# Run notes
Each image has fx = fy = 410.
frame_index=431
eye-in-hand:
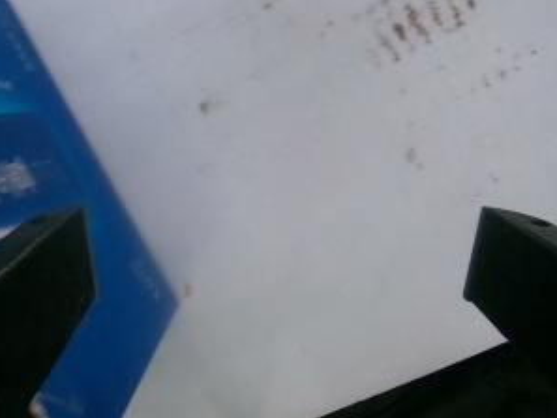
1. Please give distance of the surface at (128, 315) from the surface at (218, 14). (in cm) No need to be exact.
20 centimeters.
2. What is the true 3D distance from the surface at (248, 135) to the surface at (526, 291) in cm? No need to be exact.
22 centimeters.
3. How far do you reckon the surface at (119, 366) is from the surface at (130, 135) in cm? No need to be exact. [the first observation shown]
15 centimeters.
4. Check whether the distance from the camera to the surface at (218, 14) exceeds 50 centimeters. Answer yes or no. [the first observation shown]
No.
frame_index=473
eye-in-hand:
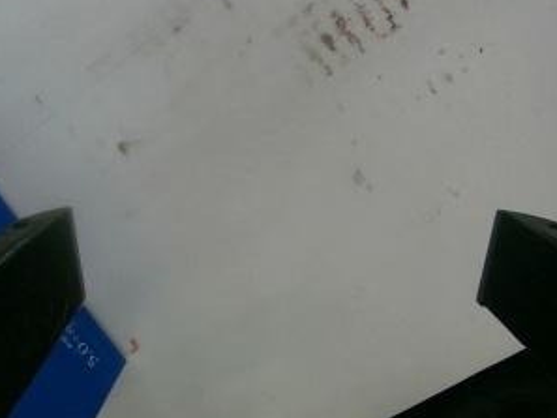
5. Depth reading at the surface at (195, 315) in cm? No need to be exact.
27 centimeters.
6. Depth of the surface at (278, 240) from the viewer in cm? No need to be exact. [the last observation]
26 centimeters.
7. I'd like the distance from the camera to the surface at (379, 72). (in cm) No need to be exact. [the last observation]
24 centimeters.
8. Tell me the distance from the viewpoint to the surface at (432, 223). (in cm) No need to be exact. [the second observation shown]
26 centimeters.
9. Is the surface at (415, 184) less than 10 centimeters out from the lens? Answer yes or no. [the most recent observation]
No.
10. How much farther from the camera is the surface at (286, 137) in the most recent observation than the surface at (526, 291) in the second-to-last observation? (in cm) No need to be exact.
16 centimeters.
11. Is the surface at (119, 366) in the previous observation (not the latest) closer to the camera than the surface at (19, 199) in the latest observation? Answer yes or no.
Yes.
